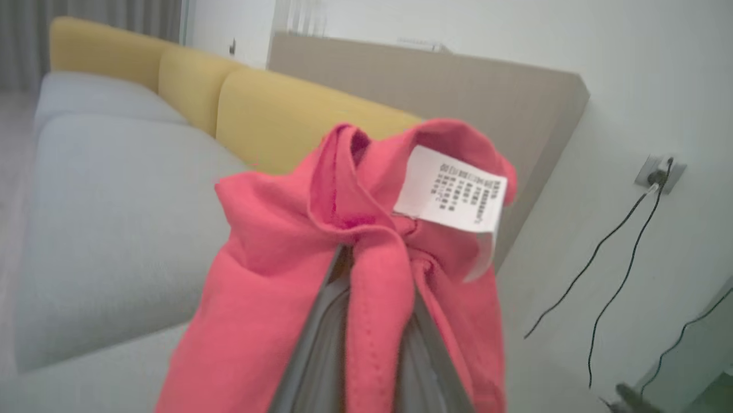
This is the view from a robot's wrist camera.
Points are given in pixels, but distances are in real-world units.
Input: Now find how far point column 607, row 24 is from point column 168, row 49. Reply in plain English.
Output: My estimate is 2539 millimeters.
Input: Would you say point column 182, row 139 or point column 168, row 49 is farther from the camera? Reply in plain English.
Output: That's point column 168, row 49.
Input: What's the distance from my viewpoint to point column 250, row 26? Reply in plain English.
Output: The depth is 1696 millimeters.
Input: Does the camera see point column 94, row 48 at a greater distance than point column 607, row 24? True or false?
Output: True.
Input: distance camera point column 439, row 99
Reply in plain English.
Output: It's roughly 896 millimeters from the lens.
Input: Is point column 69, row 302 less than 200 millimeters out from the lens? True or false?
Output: False.
